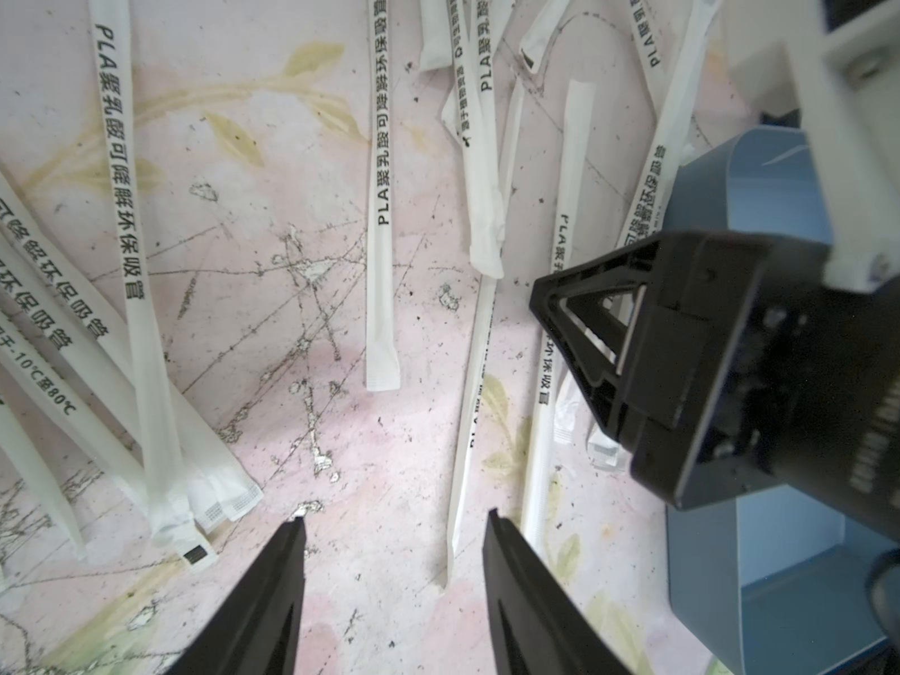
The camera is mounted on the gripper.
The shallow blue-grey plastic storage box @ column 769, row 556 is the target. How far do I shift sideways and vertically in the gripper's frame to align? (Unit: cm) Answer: Shift 24.7 cm right and 15.0 cm down.
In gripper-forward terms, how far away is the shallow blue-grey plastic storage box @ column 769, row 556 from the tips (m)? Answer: About 0.097 m along the axis.
